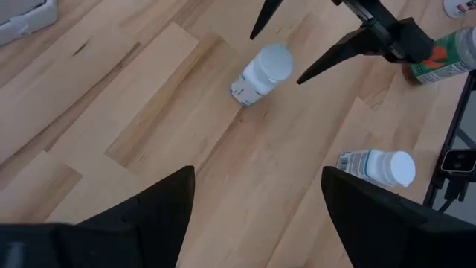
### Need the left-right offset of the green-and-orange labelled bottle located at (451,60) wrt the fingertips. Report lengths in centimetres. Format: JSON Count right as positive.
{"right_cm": 30.4}

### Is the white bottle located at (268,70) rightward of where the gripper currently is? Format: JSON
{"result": true}

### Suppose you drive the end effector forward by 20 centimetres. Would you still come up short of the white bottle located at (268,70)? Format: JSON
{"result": false}

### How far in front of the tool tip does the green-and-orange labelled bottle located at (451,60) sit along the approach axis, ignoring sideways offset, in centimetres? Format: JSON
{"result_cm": 27.7}

